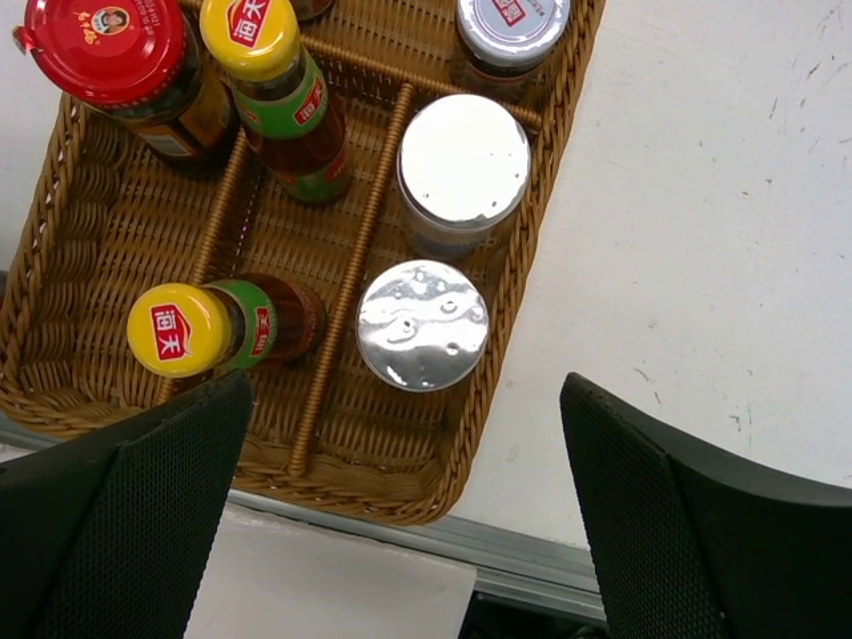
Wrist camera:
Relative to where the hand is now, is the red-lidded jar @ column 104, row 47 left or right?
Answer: Left, judging by the image.
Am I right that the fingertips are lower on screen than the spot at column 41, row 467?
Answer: No.
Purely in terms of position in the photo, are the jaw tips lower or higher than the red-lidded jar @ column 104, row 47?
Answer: The jaw tips are lower in the photo.
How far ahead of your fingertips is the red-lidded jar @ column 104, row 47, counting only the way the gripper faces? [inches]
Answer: 6.1 in from the fingertips.
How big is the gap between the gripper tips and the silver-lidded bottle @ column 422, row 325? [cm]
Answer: Around 7.6 cm, I'd say.
